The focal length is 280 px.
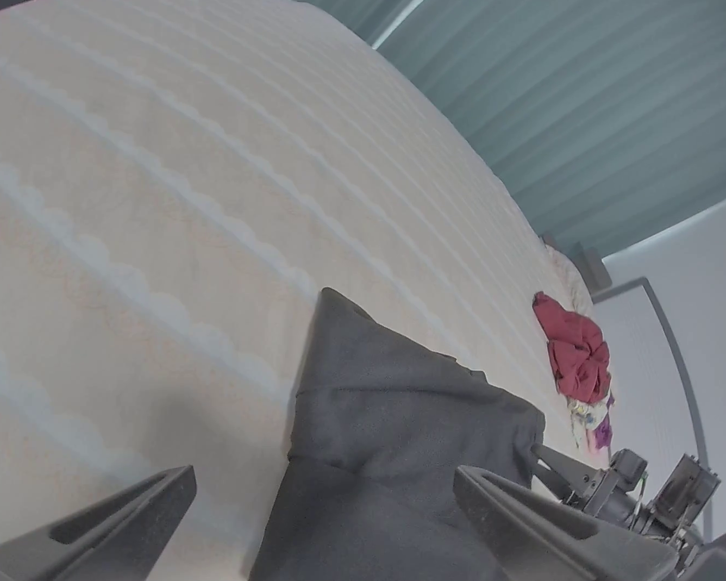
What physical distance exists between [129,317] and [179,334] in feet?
0.091

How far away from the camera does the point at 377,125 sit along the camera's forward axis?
0.463 metres

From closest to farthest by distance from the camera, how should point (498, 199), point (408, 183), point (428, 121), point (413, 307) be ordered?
point (413, 307) → point (408, 183) → point (428, 121) → point (498, 199)

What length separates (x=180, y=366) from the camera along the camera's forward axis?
120mm

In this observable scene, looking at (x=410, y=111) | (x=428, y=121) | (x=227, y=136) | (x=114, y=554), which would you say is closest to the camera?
(x=114, y=554)

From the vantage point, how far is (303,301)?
192 millimetres

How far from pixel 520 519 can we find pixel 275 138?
1.042 feet

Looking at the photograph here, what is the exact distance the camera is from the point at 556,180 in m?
1.405

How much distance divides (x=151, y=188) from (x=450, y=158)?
28.18 inches

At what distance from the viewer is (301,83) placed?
1.189 feet

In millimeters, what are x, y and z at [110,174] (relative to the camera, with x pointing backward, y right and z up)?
(-133, -156, 82)

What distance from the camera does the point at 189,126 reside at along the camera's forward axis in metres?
0.193

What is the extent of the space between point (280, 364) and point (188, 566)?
120 mm

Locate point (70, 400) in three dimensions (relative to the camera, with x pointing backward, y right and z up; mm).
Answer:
(-77, -128, -44)

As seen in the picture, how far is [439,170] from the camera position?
0.573m

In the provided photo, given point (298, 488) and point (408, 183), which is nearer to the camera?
point (298, 488)

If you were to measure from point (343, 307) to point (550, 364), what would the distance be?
0.604 metres

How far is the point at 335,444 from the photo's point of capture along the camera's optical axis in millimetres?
141

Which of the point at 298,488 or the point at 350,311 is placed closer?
the point at 298,488

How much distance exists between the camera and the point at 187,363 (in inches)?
4.84

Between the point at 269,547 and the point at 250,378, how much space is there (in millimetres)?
91

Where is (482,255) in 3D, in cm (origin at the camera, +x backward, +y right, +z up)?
(-51.2, 22.0, 6.7)

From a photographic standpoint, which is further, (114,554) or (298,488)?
(298,488)
